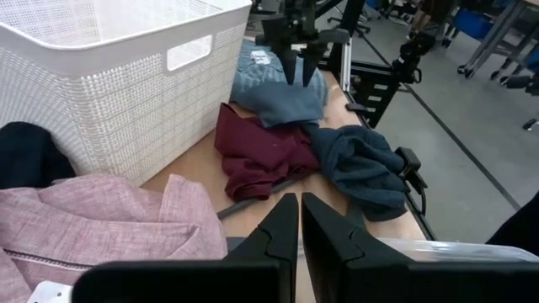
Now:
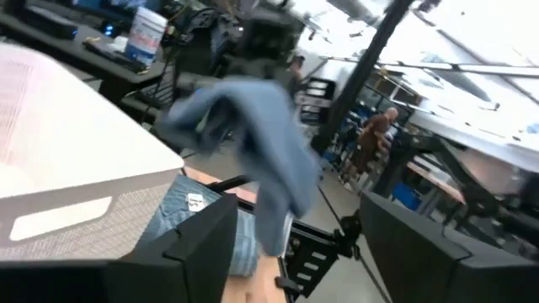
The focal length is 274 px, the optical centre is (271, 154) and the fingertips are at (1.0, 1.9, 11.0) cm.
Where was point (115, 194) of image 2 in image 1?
[213, 32]
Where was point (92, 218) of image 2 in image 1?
[203, 56]
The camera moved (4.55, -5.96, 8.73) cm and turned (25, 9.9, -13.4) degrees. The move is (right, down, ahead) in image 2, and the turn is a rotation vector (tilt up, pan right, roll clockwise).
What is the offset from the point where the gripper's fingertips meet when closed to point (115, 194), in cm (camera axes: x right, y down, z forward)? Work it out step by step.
In image 1: (213, 32)
Lens distortion: small
With the camera's turn undone = (213, 32) rotated by (-25, -9.9, 13.4) degrees = (185, 141)
Parallax in x = 185 - 115 = 70 px
Pixels from centre = 185 - 271 = -86 px
Depth = (focal length * move right - pixels from centre * move ahead) / parallax = (274 * 4.55 - (-86) * 8.73) / 70 = (1246.7 - (-750.78)) / 70 = 1997.48 / 70 = 28.5 cm
Right of the camera = (x - centre x) * depth / focal length = (115 - 271) * 28.5 / 274 = -16.2 cm
Down from the camera = (y - centre y) * depth / focal length = (194 - 154) * 28.5 / 274 = 4.2 cm
Offset = (right, down, depth) - fingertips = (-16.2, 4.2, 28.5) - (1.0, 1.9, 11.0) = (-17.2, 2.3, 17.5) cm
Between the fingers? no
